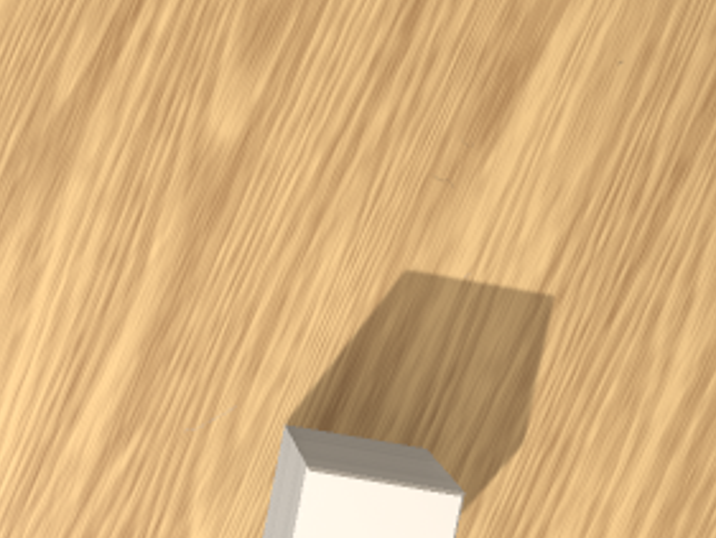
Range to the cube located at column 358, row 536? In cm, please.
35.2
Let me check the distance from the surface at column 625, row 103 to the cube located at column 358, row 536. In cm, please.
14.7
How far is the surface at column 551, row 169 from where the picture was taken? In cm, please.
39.2
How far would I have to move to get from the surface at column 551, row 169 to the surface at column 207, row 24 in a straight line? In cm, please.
10.8
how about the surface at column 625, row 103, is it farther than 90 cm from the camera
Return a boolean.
False
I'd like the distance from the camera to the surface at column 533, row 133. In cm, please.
38.9
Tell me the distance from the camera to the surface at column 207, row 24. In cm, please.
36.6
